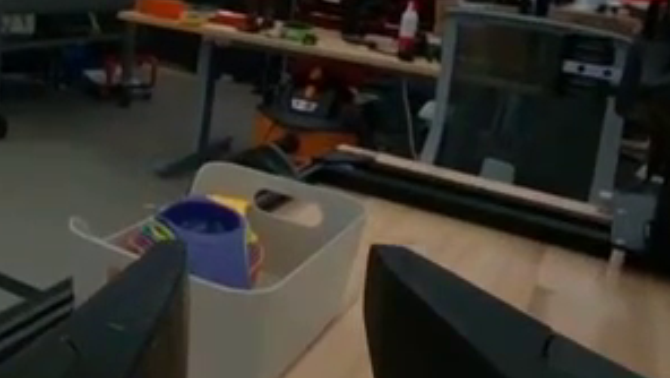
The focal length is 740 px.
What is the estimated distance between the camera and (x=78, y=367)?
0.064 meters

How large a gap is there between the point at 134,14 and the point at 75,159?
0.834 meters

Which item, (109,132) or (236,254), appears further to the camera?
(109,132)

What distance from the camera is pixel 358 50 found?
302.7 cm

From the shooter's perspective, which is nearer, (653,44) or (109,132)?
(653,44)

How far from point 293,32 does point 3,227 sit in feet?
4.864

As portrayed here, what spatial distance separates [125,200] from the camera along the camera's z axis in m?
3.166

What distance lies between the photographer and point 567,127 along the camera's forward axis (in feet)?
6.263

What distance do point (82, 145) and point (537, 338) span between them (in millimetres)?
3934

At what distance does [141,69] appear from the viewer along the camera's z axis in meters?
4.784

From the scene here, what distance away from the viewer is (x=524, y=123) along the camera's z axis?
197.5 centimetres

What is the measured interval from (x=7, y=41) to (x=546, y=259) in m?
3.601

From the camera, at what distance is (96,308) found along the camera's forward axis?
0.078 metres

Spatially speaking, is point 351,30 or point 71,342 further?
point 351,30

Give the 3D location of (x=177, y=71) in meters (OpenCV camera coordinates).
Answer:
(-1.203, -0.895, 5.436)

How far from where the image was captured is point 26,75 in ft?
14.875

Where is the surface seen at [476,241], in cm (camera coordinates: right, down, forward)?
(13.4, 5.0, 74.9)

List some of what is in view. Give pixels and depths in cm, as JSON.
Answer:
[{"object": "basket", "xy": [270, 320], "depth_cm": 40.3}]
